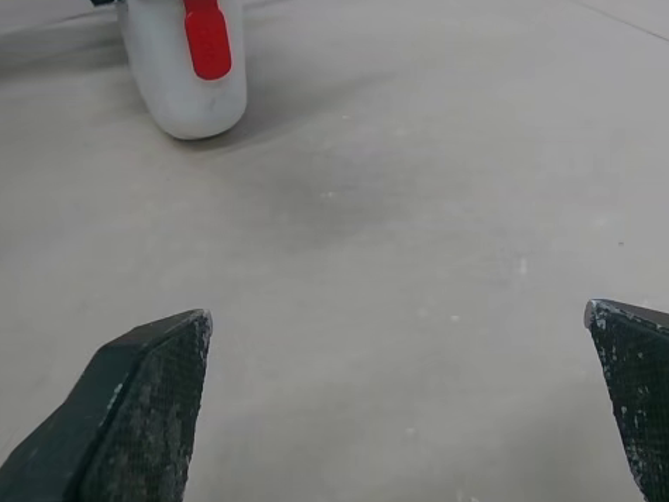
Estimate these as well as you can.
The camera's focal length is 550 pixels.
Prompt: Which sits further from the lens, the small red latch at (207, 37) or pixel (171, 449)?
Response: the small red latch at (207, 37)

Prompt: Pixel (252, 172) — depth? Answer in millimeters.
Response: 223 mm

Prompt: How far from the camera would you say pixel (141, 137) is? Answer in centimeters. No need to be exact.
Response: 25 cm

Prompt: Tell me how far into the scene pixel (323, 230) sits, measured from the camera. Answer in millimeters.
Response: 192 mm

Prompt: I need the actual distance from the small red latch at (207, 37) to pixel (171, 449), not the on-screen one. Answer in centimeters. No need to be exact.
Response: 17 cm

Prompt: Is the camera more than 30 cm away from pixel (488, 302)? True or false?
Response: false

